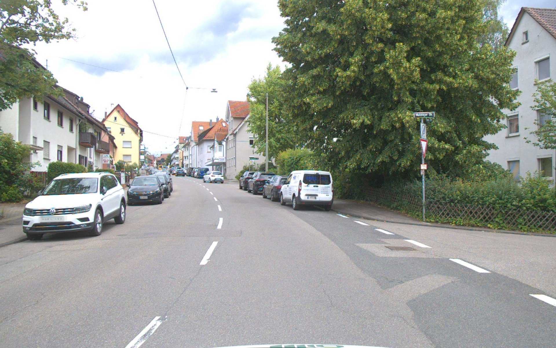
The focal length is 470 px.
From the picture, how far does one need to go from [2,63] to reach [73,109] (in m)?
31.9

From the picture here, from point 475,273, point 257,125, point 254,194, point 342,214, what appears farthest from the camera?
point 257,125

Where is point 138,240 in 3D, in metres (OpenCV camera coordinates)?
(-3.62, 1.65, 11.77)

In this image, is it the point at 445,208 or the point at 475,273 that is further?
the point at 445,208

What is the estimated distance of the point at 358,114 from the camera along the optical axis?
20591mm

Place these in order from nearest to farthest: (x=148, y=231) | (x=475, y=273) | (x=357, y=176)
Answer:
(x=475, y=273) < (x=148, y=231) < (x=357, y=176)

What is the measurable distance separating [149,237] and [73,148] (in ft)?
111

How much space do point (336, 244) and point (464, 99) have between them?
14.1m

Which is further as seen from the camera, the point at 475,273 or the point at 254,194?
the point at 254,194

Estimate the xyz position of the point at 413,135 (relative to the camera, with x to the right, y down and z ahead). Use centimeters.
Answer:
(559, -146, 1998)

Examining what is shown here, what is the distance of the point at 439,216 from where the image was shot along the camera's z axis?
60.3ft

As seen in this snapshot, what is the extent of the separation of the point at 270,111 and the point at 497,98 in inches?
1637

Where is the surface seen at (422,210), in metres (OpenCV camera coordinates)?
(5.76, 1.55, 19.27)

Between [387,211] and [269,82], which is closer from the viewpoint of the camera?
[387,211]

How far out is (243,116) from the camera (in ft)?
249

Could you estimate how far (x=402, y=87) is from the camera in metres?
19.5

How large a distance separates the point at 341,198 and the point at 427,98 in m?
9.30

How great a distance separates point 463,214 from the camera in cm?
1793

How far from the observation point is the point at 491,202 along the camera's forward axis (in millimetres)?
17557

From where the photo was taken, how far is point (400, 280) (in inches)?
280

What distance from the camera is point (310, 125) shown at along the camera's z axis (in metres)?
22.7

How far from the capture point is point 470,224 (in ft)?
58.3

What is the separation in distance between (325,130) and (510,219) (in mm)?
8923
